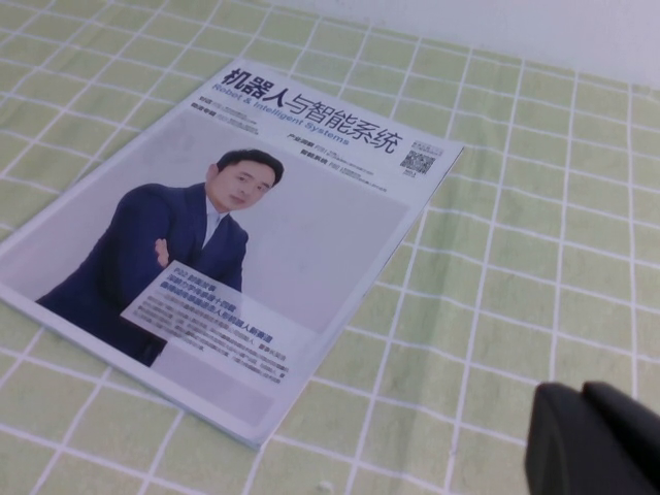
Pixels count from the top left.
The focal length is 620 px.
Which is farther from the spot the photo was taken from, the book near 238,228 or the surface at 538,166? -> surface at 538,166
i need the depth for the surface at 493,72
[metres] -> 0.554
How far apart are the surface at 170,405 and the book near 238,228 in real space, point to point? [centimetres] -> 13.1
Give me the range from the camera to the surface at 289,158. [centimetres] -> 46.5
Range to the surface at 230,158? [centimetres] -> 46.0
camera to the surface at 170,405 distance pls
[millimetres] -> 335
